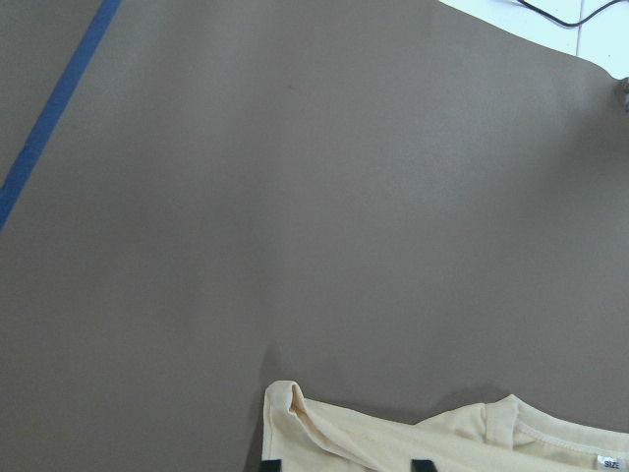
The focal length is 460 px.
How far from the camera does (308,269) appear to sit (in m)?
0.266

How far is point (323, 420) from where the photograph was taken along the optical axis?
240mm

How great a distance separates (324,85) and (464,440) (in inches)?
9.18

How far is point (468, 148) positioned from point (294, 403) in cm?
20.3

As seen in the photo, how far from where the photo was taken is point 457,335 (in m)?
0.278

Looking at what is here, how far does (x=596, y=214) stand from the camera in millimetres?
326

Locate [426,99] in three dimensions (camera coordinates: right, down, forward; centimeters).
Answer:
(7.7, -9.6, 31.7)

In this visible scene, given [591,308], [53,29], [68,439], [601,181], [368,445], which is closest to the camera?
[68,439]

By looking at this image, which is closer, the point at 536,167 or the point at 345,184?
the point at 345,184

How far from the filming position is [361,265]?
0.275m

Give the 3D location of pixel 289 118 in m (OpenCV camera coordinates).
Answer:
(-0.016, -0.076, 0.289)

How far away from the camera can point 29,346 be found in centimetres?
22.4

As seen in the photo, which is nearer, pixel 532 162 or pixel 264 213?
pixel 264 213

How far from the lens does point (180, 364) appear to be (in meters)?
0.238

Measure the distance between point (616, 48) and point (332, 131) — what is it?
44.2cm

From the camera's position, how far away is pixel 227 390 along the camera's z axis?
0.240 m

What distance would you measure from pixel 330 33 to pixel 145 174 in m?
0.158

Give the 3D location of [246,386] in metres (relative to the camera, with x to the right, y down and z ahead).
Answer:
(-0.036, 0.079, 0.242)

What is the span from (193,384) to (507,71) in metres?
0.306

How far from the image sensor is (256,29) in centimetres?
29.9

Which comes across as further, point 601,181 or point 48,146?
point 601,181

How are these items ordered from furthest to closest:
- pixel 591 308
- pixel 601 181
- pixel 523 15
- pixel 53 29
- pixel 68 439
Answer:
pixel 523 15, pixel 601 181, pixel 591 308, pixel 53 29, pixel 68 439

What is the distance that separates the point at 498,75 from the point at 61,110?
29.4cm
